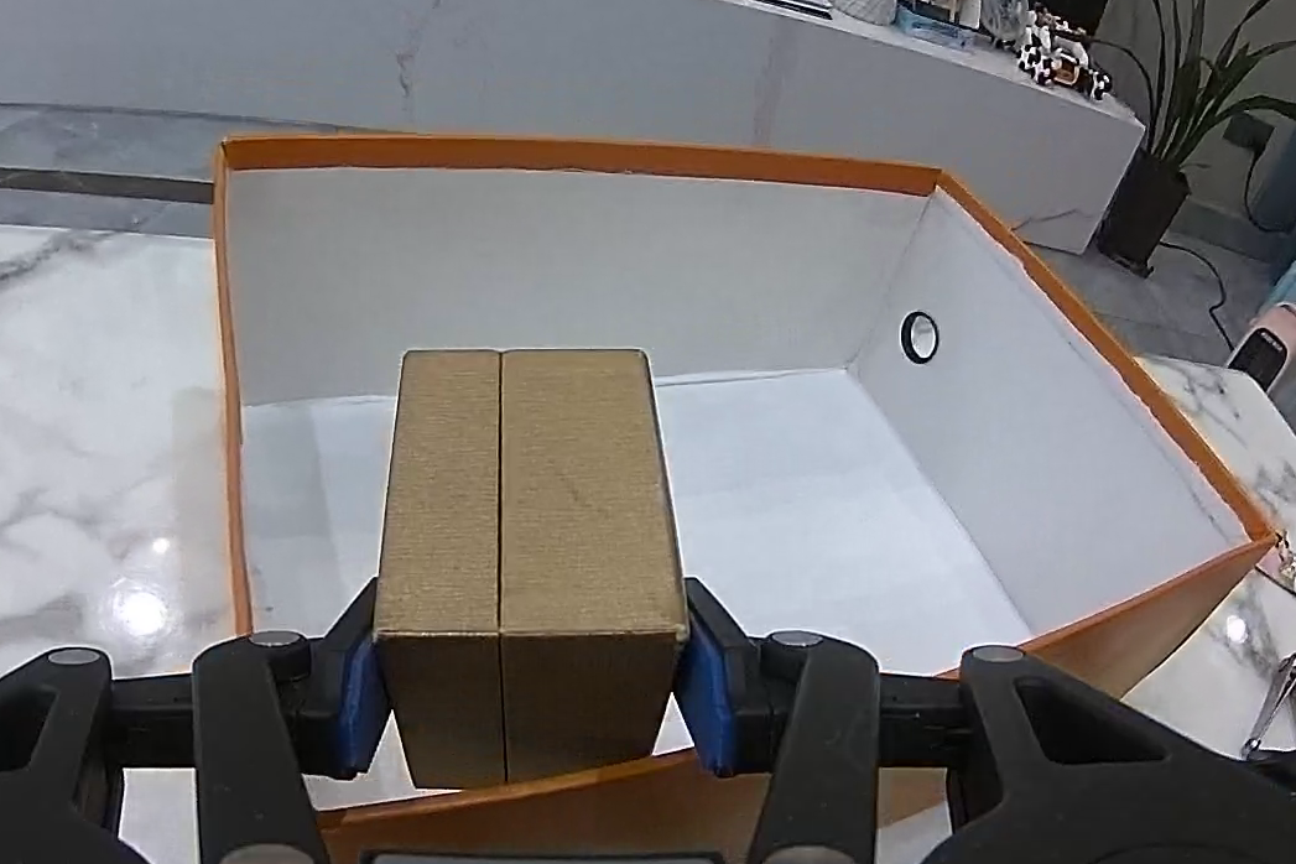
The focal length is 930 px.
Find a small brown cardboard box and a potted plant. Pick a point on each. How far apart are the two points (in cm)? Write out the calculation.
Small brown cardboard box: pixel (532, 612), depth ≈ 11.7 cm
Potted plant: pixel (1192, 92), depth ≈ 141.5 cm
Difference in the image plane ≈ 140.5 cm
Depth difference = 141.5 − 11.7 = 129.8 cm
Straight-line distance = √(difference in the image plane² + depth difference²) = √(140.5² + 129.8²) = 191.3 cm
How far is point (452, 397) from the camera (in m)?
0.14
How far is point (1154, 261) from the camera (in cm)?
168.3
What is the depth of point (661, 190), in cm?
32.8
